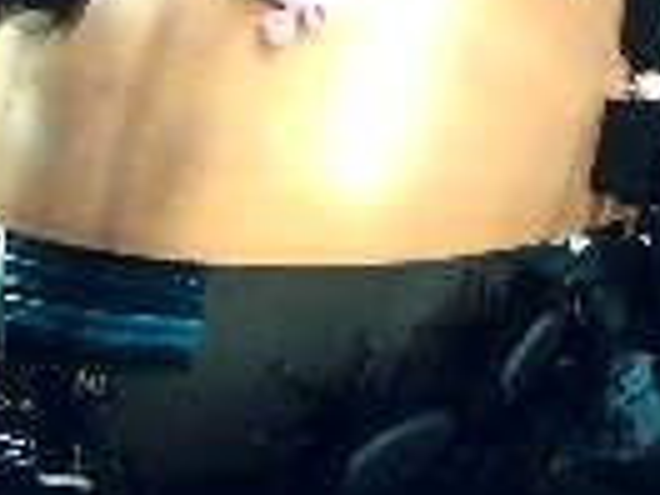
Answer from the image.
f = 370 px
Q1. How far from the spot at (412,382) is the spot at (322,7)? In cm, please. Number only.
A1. 230.4

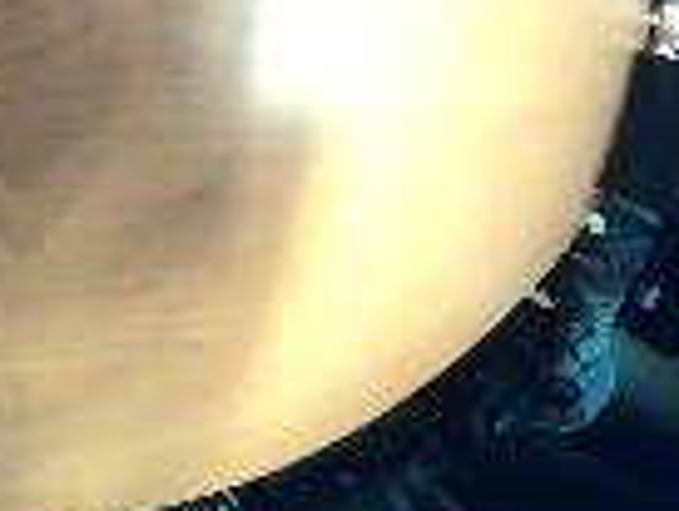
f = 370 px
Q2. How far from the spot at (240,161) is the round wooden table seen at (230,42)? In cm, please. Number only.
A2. 3.6

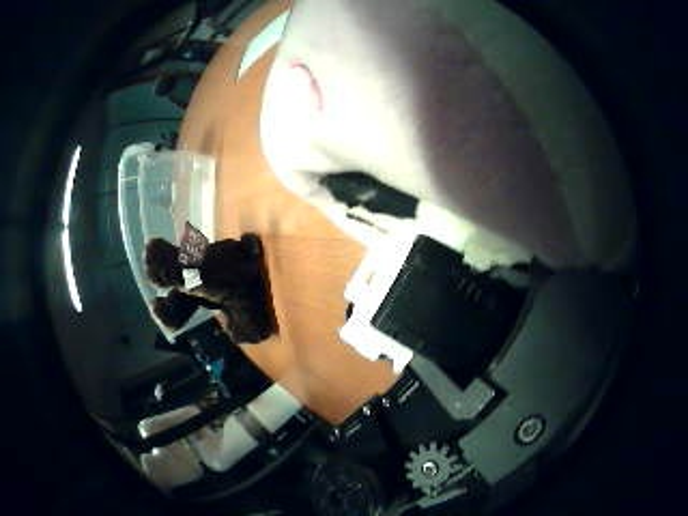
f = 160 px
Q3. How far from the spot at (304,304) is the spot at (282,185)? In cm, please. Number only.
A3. 11.2

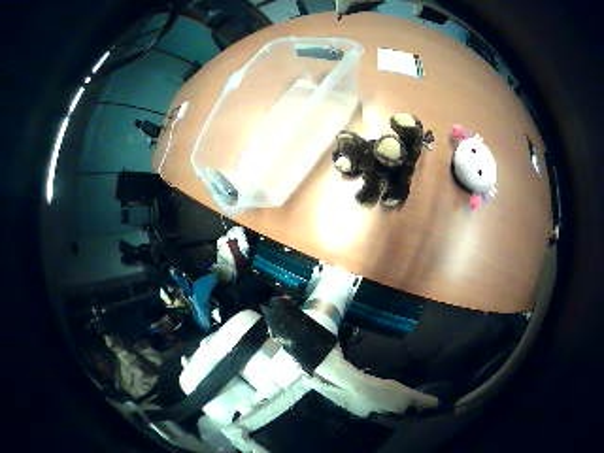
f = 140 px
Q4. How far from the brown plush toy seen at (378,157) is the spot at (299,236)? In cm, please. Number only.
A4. 28.1

